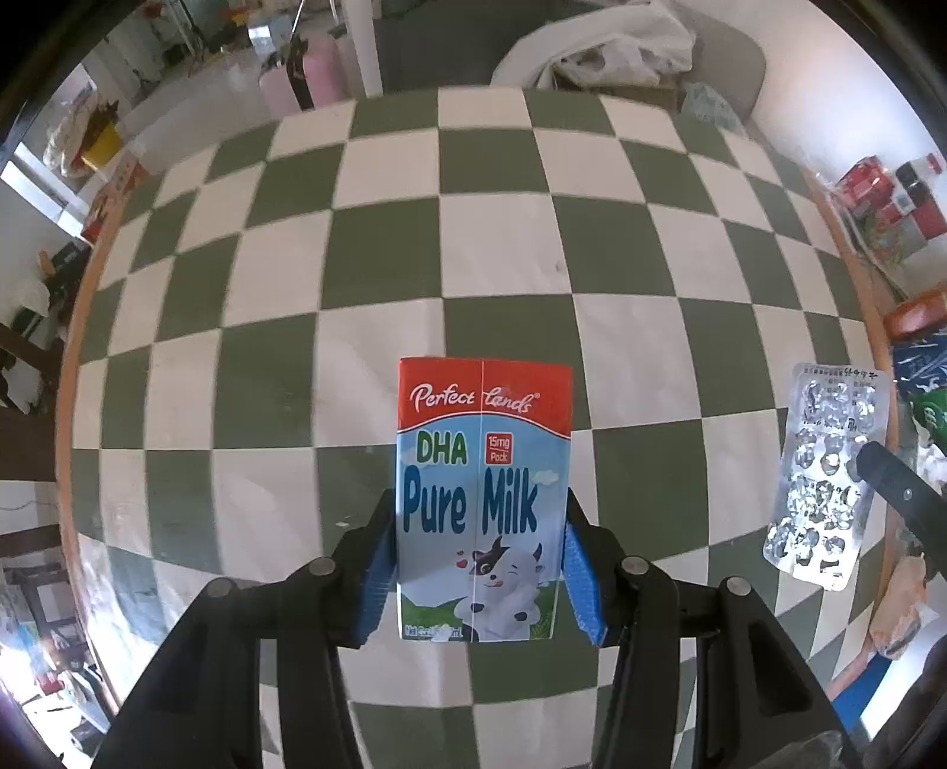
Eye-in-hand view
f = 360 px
I'd like to know the width of the box seen at <481, 487>. Round it. Write numbers in words.
two inches
Looking at this photo, what's the depth of the box seen at <481, 487>? Round it. Write numbers in words.
four inches
